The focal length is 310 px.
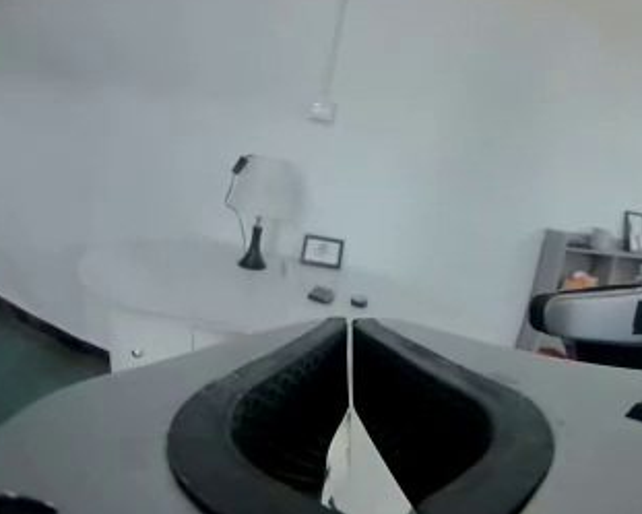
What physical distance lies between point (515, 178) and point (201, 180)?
4.226 ft

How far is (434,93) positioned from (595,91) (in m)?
0.830

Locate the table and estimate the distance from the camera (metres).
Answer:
(190,267), 0.965 metres

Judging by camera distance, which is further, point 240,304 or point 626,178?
point 626,178

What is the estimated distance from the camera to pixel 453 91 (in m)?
1.038

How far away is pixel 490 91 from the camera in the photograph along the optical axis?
1.027 metres

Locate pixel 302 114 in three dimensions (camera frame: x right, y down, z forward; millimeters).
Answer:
(-76, -537, 1097)

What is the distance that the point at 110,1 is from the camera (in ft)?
3.253

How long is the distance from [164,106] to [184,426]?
1.384 m

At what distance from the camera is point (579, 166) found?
109.1 cm

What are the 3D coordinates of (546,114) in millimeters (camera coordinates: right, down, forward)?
(964, -553, 1037)

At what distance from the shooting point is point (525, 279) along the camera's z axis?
4.070 ft

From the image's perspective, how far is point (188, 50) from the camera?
1046 mm

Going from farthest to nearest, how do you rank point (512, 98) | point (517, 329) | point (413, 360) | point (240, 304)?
point (517, 329) > point (512, 98) > point (240, 304) > point (413, 360)

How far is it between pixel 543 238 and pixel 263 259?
116.5cm

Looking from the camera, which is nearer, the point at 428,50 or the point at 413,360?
the point at 413,360

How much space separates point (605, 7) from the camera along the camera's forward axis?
850 millimetres

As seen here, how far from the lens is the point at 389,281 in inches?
46.18
